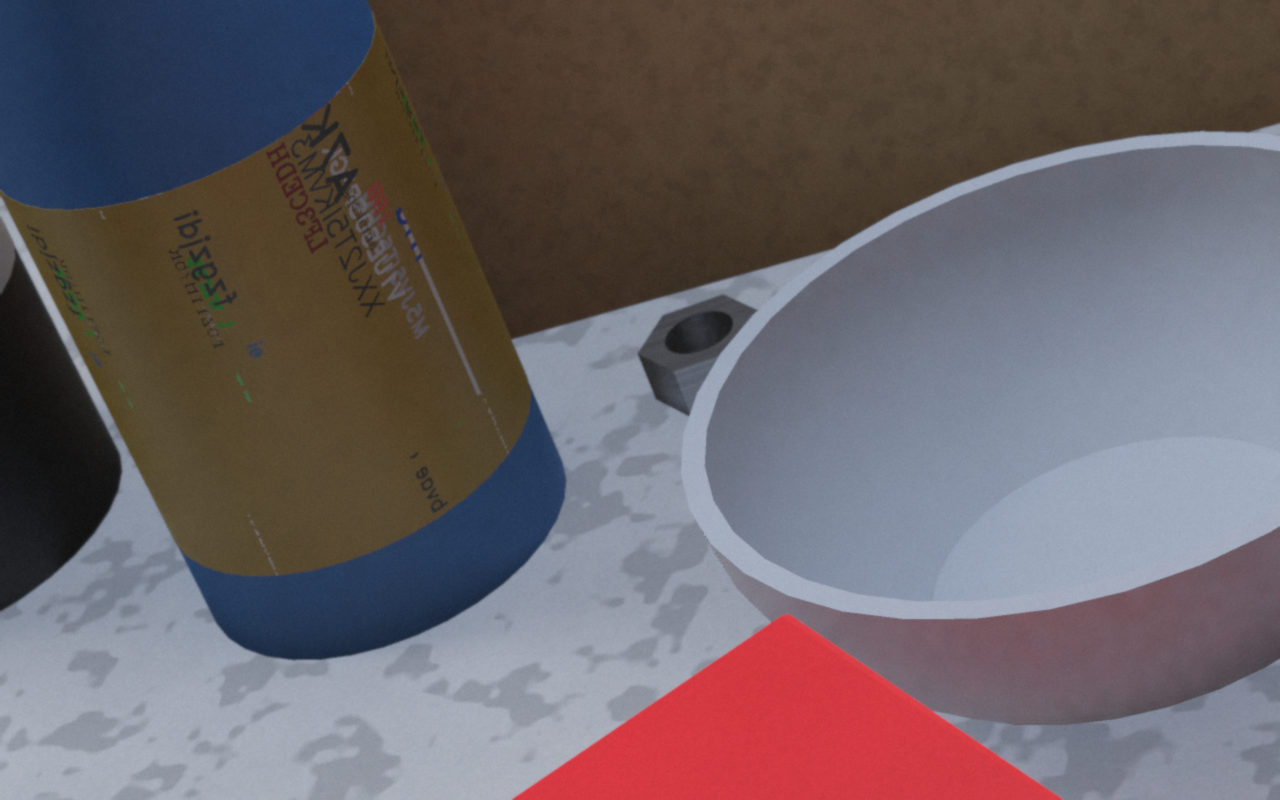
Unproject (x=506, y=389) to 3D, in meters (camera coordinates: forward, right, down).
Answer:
(0.481, -0.018, -0.001)

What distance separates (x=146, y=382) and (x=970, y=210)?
10.9cm

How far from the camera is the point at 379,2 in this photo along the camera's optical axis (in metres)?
0.505

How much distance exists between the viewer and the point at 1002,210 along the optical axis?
0.457 m

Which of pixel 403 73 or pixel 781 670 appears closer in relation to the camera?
pixel 781 670

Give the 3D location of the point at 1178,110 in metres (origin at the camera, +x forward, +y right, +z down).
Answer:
(0.512, 0.078, -0.042)

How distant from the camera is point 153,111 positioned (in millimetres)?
435

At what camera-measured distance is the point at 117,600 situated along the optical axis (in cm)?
51.2

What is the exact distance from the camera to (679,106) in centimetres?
51.3

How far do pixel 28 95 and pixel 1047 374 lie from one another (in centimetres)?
13.4

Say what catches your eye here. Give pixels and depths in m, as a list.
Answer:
- bowl (1022, 436): 0.457 m

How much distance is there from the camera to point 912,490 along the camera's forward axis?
0.452 metres

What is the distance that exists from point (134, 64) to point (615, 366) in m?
0.109

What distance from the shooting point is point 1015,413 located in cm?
45.8

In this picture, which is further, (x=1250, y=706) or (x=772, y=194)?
(x=772, y=194)

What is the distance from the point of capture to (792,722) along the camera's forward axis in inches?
13.36

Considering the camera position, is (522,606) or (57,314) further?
(57,314)
